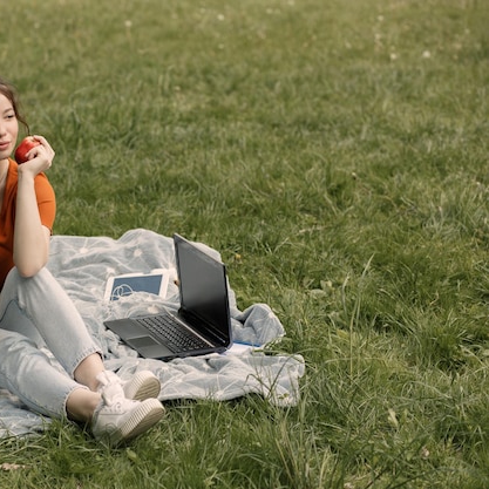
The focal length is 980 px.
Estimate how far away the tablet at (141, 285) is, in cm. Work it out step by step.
Opposite edges: (105, 287), (169, 283)
Actual span ≈ 32.2 cm
Span in pixels = sqrt((169 - 105)^2 + (287 - 283)^2) = 64 px
Depth = focal length * actual span / span in pixels = 980 * 32.2 / 64 = 493.1 cm
